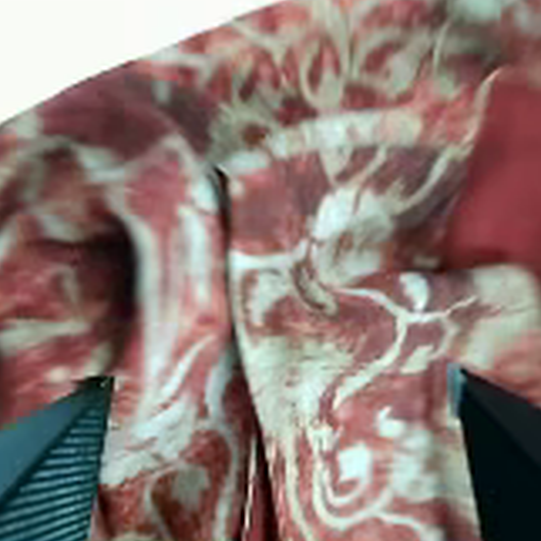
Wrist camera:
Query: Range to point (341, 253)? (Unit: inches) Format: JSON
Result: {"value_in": 11.9}
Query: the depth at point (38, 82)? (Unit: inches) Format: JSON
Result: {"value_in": 10.5}
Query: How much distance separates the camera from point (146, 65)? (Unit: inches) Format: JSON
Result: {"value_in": 10.2}
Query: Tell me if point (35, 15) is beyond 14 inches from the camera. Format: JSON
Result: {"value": false}
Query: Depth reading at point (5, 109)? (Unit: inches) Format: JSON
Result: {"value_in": 10.4}
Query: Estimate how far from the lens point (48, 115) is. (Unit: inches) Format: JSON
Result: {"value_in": 9.5}
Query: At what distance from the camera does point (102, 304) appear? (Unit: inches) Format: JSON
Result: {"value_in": 9.8}
